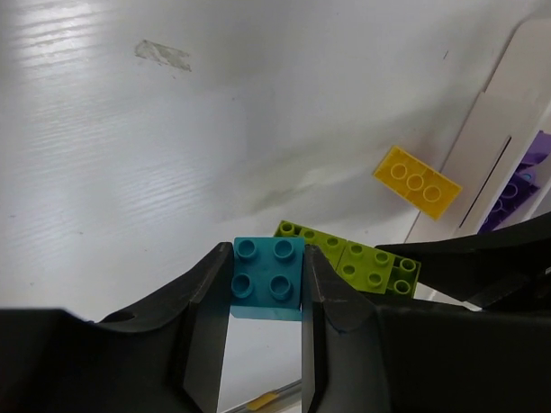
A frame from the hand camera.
Input: Which is farther out, the blue brick at (268, 277) or the loose yellow brick at (417, 181)? Return JSON.
Output: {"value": "loose yellow brick"}
Input: From this vantage point, how far off is the surface at (201, 401)? Use mm. Return JSON.
Output: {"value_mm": 88}
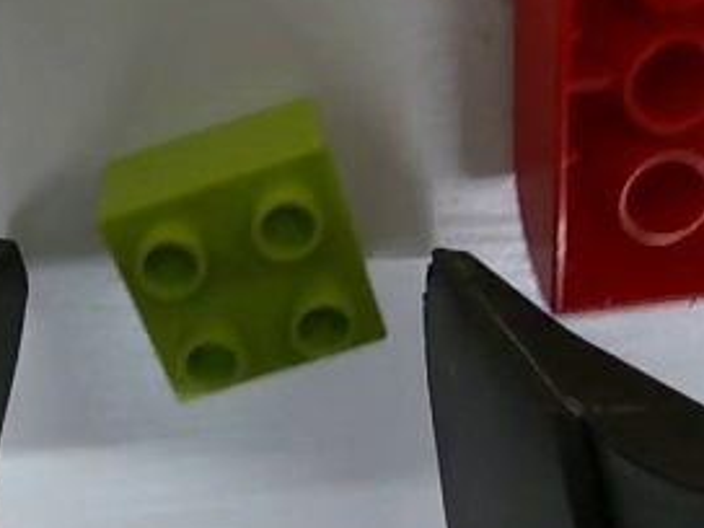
Input: Which is farther out, the surface at (337, 425) or the lime brick at (242, 244)? Return JSON.
Output: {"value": "surface at (337, 425)"}
Input: From this vantage point, how far off is the surface at (192, 480)? Use mm. Return JSON.
Output: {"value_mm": 176}
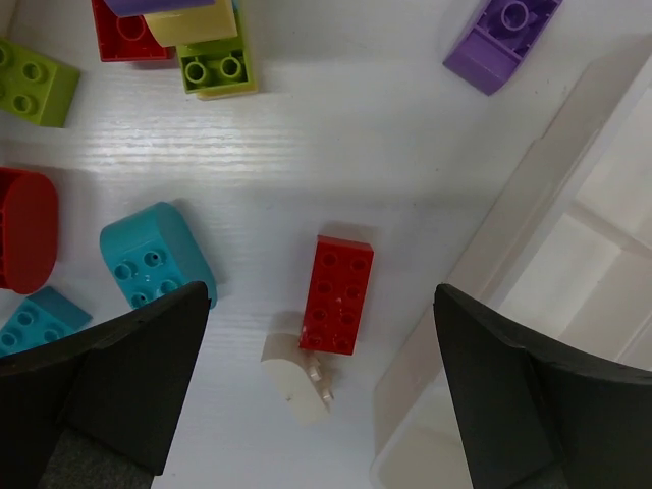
Input: Which is farther out, the surface at (142, 396) or the red brick at (336, 295)? Return JSON.
Output: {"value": "red brick at (336, 295)"}
Input: From this vantage point, how far off is the small tray at (509, 214)? Use mm. Return JSON.
Output: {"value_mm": 210}
